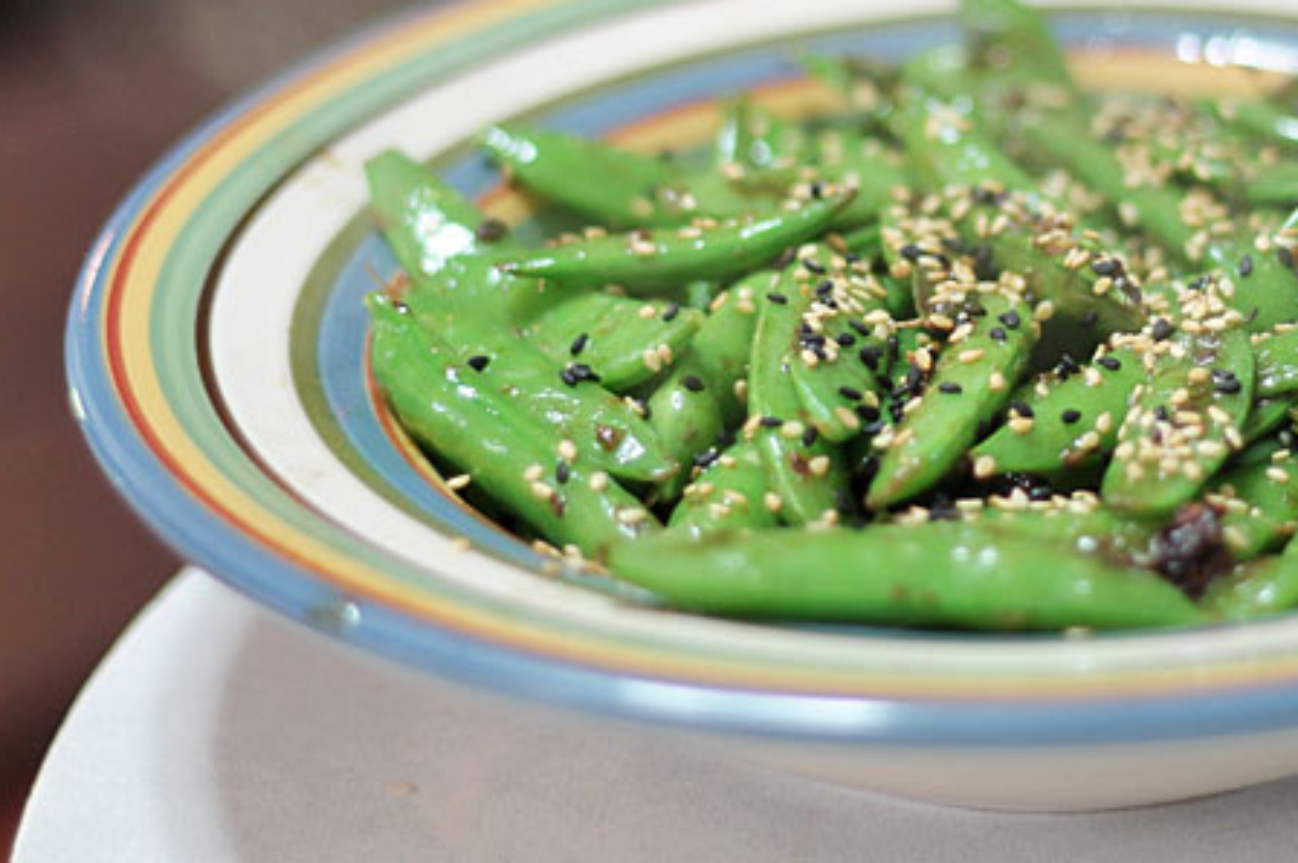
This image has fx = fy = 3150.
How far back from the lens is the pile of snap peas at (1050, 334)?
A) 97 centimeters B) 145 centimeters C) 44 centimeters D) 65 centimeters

C

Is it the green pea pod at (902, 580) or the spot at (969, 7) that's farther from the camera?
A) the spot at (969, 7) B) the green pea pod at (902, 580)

A

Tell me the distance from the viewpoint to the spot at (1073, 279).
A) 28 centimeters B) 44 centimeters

B

